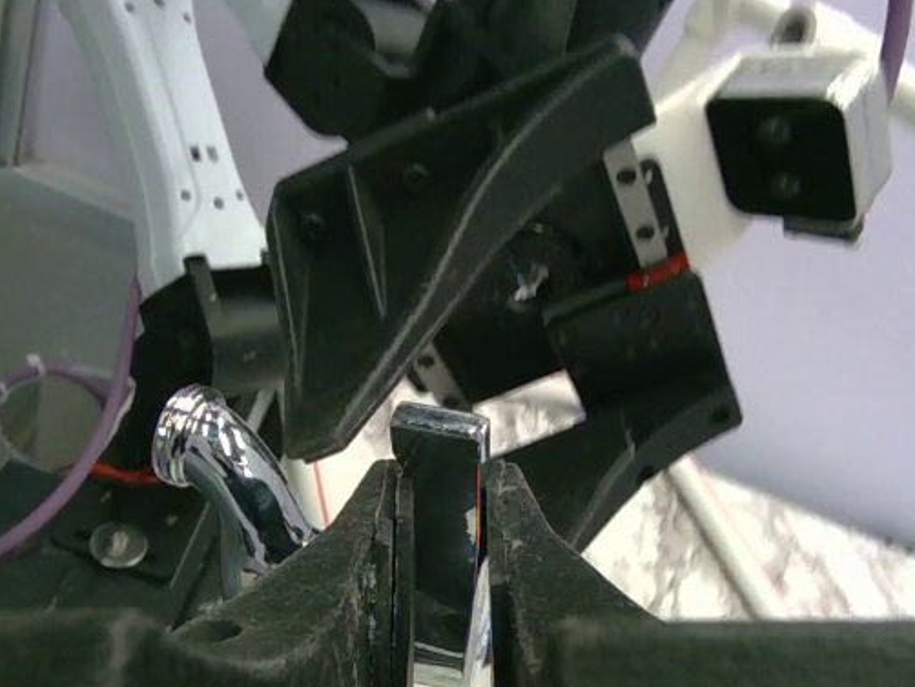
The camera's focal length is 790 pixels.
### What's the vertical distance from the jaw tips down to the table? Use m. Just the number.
0.293

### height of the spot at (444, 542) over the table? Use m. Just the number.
0.295

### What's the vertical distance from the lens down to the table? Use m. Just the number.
0.386

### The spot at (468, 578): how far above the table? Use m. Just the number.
0.291

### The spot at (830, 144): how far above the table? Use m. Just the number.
0.364

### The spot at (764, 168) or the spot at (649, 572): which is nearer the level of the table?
spot at (649, 572)

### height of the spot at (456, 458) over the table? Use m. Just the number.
0.309

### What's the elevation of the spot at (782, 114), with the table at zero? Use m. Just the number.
0.364

